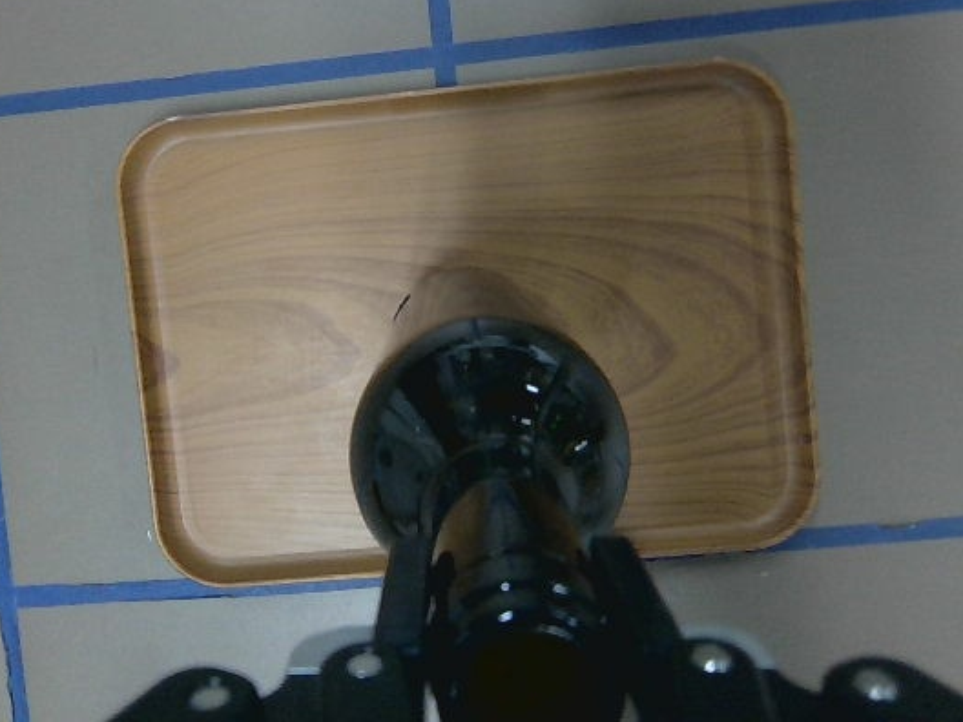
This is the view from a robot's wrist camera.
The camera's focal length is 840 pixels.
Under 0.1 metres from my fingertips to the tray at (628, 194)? nope
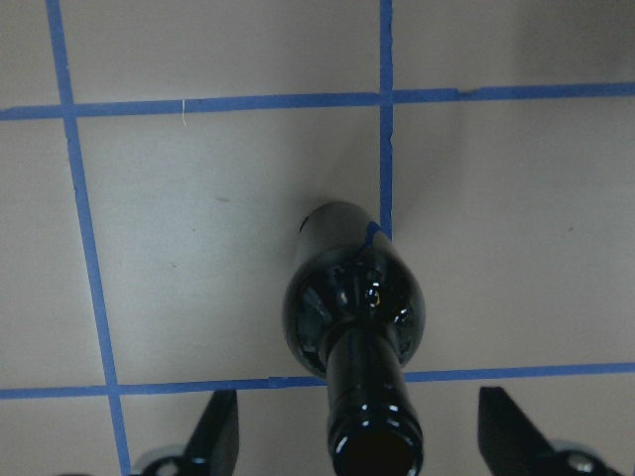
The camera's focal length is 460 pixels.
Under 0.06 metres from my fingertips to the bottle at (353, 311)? yep
